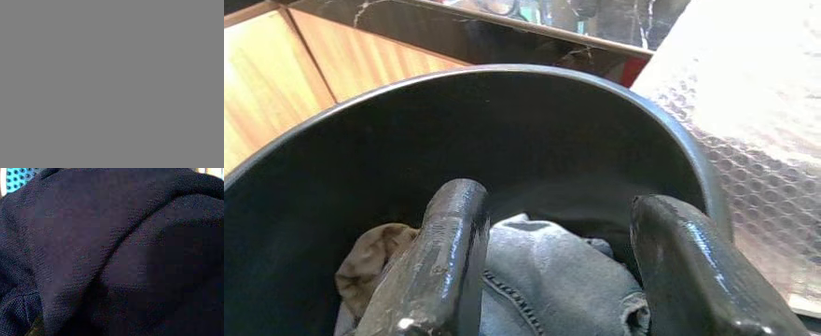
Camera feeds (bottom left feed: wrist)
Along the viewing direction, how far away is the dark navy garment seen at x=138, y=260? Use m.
0.060m
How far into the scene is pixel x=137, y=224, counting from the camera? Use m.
0.061m
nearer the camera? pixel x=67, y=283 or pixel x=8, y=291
pixel x=67, y=283
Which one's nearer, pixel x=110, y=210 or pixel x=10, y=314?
pixel x=110, y=210
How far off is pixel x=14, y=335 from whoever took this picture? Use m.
0.085m
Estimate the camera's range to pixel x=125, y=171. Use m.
0.069m
